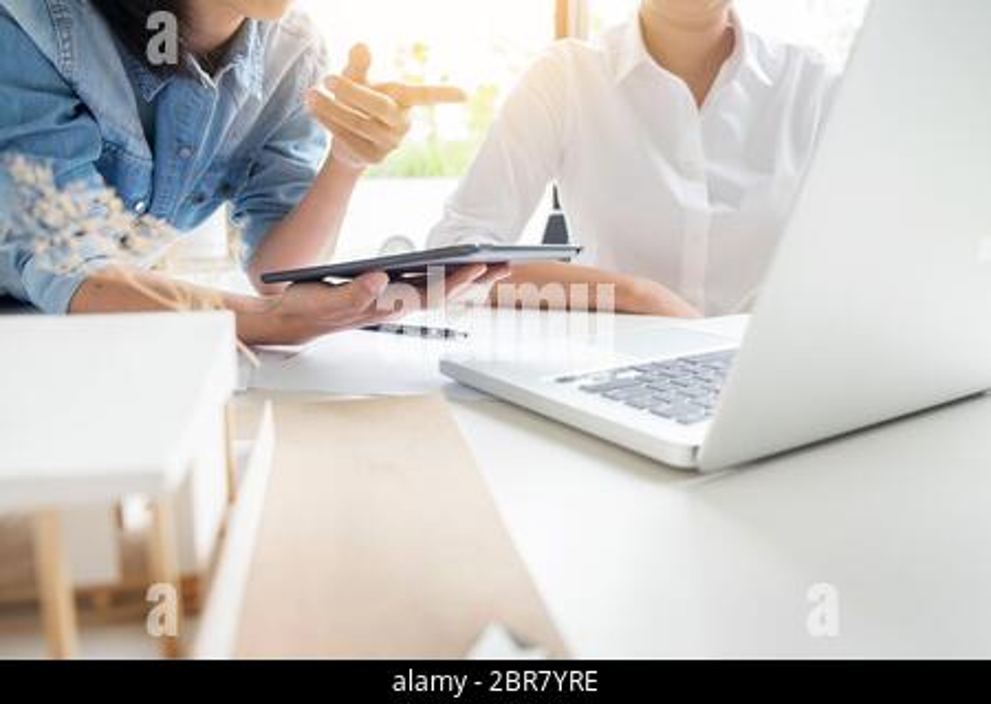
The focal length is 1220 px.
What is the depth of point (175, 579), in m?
0.583
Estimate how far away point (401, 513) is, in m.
0.690
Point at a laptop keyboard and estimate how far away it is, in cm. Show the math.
Pixel: (666, 386)
Opposite edges: (560, 381), (723, 383)
Size in pixels = sqrt((723 - 560)^2 + (383 - 381)^2) = 163 px
True size: about 10.9 cm
Distance from the camera = focal length * true size / size in pixels = 1220 * 10.9 / 163 = 81.6 cm
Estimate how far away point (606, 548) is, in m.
0.660
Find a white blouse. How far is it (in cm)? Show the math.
Pixel: (655, 161)
Opposite edges: (465, 179), (813, 148)
Size in pixels = sqrt((813 - 465)^2 + (179 - 148)^2) = 349 px
True size: about 39.9 cm
Distance from the camera = focal length * true size / size in pixels = 1220 * 39.9 / 349 = 139.5 cm
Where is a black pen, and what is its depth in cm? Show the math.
Pixel: (417, 331)
Opposite edges: (362, 328), (467, 335)
Size in pixels = sqrt((467 - 362)^2 + (335 - 328)^2) = 105 px
True size: about 9.1 cm
Distance from the camera = focal length * true size / size in pixels = 1220 * 9.1 / 105 = 105.7 cm
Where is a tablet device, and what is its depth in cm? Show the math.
Pixel: (428, 262)
Opposite edges: (263, 278), (580, 247)
Size in pixels = sqrt((580 - 263)^2 + (278 - 247)^2) = 319 px
True size: about 22.3 cm
Distance from the camera = focal length * true size / size in pixels = 1220 * 22.3 / 319 = 85.3 cm
